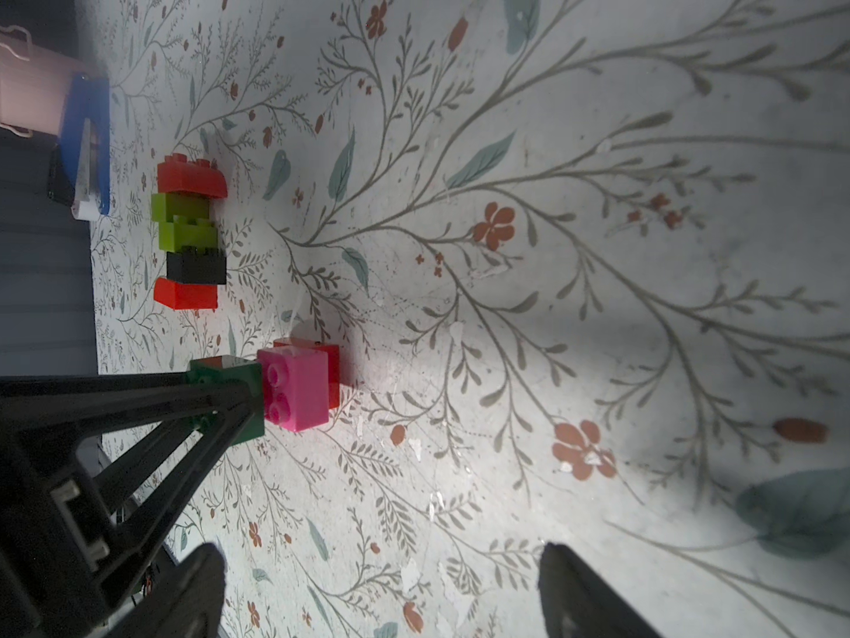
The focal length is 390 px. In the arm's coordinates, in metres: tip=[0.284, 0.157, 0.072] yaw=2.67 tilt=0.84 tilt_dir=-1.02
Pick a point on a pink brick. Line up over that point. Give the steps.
Pink brick: pixel (296, 368)
Where the gripper would land: (514, 484)
Error right in the picture ≈ -0.084 m
Error up in the picture ≈ 0.035 m
Picture right, in the arm's axes = (cos(yaw), sin(yaw)) = (cos(2.67), sin(2.67)) = (-0.891, 0.454)
Picture up, in the arm's axes = (-sin(yaw), cos(yaw)) = (-0.454, -0.891)
Move = error right × picture right + error up × picture up = -0.084 × (-0.891, 0.454) + 0.035 × (-0.454, -0.891) = (0.059, -0.069) m
New position = tip + move = (0.284, 0.157) + (0.059, -0.069) = (0.343, 0.088) m
Distance to move = √(0.059² + (-0.069)²) = 0.091 m
Lined up before the move (within 0.02 m)? 0.091 ≥ 0.02, so no
